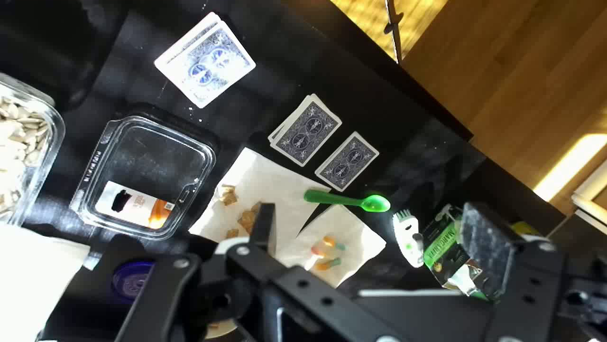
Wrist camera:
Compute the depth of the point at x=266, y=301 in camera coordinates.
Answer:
9.5 centimetres
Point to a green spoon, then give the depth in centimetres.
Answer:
x=348, y=199, 57.9 centimetres
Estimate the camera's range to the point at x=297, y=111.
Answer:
47.3 centimetres
